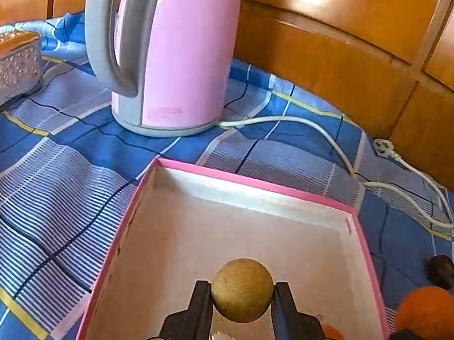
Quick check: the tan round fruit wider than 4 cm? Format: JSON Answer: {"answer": false}
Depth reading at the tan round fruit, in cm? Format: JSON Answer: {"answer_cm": 11}
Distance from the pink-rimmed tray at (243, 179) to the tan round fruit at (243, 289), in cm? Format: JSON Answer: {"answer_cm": 15}
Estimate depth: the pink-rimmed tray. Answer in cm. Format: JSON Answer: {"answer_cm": 25}
